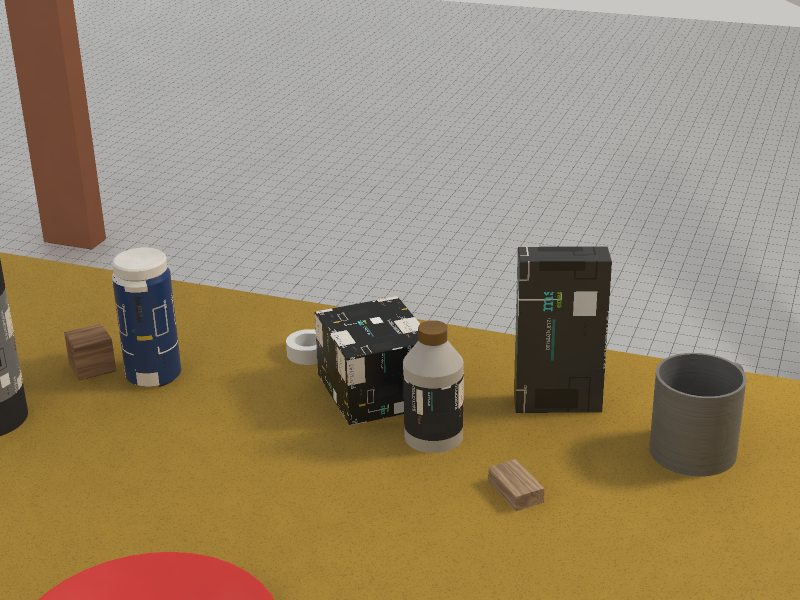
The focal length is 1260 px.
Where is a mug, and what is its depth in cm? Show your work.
Location: (693, 420)
Edge pixels: (691, 475), (703, 353)
Size in the image = √((703 − 691)² + (475 − 353)²) = 123 px
Real size ≈ 12.8 cm
Depth = focal length × real size ÷ size in the image = 1260 × 12.8 ÷ 123 = 131.1 cm
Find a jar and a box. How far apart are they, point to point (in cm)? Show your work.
Jar: pixel (146, 317), depth ≈ 138.8 cm
Box: pixel (561, 328), depth ≈ 132.5 cm
Difference in the image plane ≈ 44.8 cm
Depth difference = 138.8 − 132.5 = 6.3 cm
Straight-line distance = √(difference in the image plane² + depth difference²) = √(44.8² + 6.3²) = 45.2 cm
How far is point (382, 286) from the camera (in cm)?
330.0
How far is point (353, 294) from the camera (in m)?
3.26
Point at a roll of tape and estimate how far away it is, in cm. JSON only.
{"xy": [302, 347], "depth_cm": 147.3}
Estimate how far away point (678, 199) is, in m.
3.77
